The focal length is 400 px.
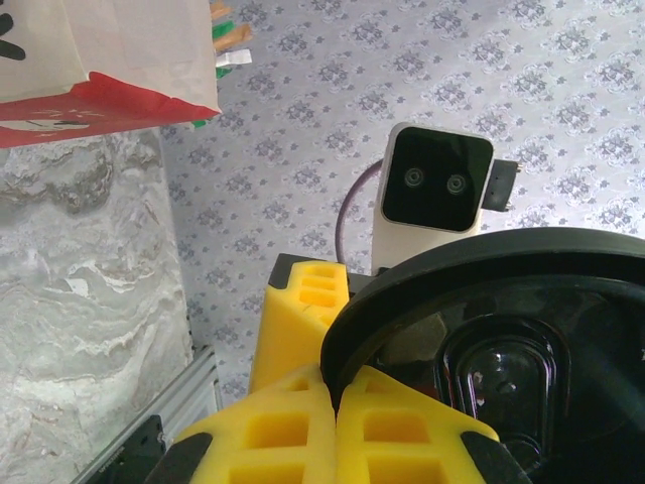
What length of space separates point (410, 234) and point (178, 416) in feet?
2.010

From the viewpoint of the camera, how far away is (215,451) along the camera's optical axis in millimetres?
58

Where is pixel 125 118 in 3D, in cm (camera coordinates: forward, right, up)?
(17.9, -9.2, 5.7)

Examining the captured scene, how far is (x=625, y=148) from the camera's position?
2.121ft

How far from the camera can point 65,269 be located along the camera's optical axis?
0.437m

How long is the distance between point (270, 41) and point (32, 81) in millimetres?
640

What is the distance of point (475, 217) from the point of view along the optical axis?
17.6 centimetres

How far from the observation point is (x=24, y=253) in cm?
38.9

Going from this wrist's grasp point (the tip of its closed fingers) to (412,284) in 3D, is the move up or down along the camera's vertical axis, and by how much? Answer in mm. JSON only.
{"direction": "up", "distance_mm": 27}

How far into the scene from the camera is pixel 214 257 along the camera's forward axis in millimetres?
762

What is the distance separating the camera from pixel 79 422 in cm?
44.0

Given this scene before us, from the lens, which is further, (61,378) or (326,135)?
(326,135)

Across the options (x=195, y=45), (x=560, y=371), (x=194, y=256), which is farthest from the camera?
(x=194, y=256)

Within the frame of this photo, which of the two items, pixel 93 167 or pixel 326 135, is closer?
pixel 93 167

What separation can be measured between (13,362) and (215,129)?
1.590ft

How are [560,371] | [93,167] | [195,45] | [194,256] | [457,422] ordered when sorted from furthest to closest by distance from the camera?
[194,256] > [93,167] > [195,45] > [560,371] > [457,422]

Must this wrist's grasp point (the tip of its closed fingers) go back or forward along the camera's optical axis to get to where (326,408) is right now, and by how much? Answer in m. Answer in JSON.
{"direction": "back", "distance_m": 0.023}

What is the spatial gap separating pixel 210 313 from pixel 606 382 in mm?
754

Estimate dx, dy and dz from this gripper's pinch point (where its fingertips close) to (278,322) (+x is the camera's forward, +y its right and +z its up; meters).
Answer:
(0.018, -0.015, 0.013)

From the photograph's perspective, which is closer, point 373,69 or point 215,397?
point 373,69

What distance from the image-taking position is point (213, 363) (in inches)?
30.78

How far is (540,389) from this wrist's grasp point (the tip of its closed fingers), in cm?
5.4

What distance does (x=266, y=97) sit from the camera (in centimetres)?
70.2

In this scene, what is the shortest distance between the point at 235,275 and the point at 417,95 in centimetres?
46.6

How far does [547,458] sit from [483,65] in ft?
2.232

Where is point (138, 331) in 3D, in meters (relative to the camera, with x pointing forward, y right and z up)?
(0.560, -0.269, -0.126)

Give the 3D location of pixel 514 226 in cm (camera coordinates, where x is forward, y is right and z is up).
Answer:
(68.8, 32.7, 2.8)
